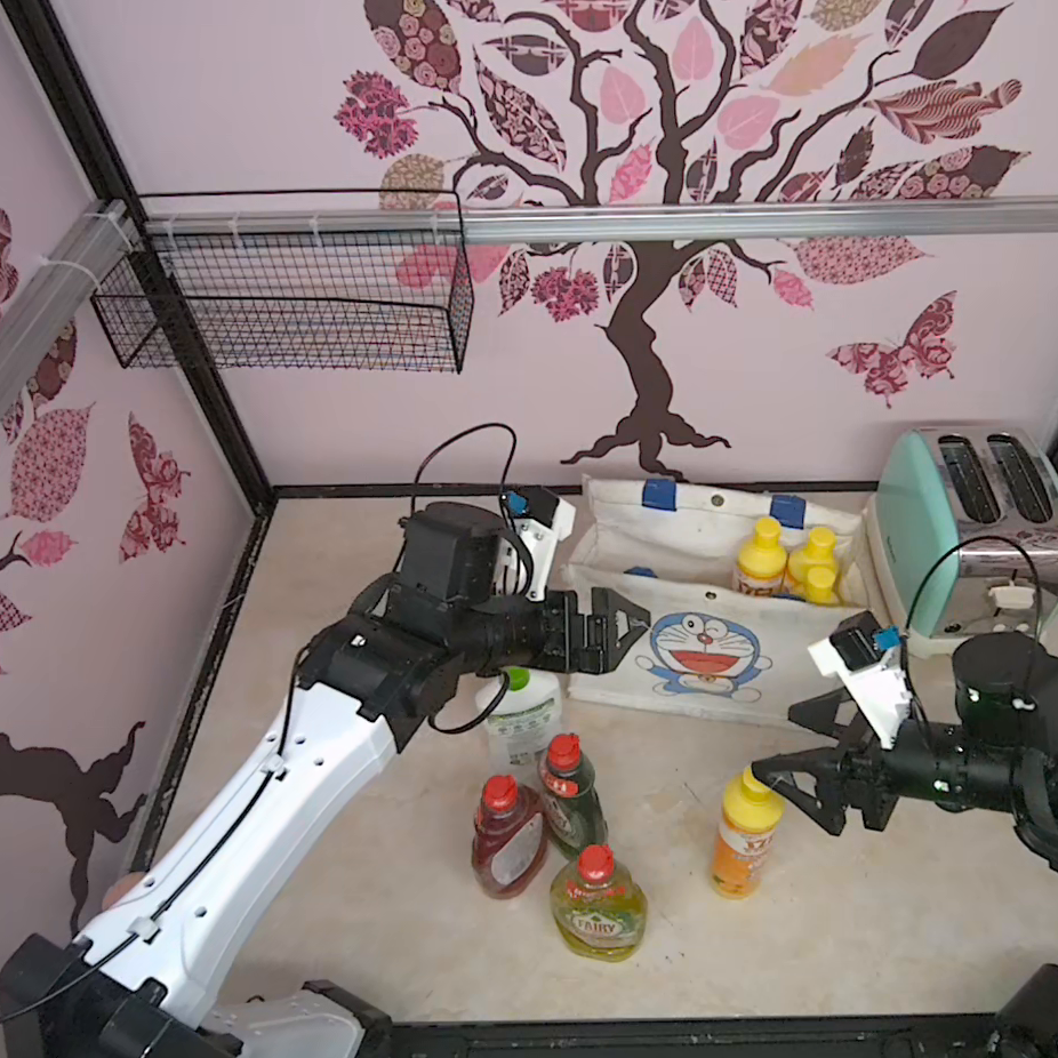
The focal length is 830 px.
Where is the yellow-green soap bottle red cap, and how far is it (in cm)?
(600, 906), 72.7 cm
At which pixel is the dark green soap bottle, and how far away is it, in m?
(571, 803), 0.782 m
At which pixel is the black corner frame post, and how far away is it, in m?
(55, 56), 0.795 m
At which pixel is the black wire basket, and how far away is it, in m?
(353, 303), 0.815 m
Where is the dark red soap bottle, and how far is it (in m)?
(511, 836), 0.773 m
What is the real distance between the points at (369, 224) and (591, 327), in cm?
29.8
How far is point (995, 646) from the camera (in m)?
0.544
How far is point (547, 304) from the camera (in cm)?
106.3
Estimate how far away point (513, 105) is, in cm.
87.0
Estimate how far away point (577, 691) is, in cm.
100.6
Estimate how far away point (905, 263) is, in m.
1.028
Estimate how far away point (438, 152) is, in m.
0.905
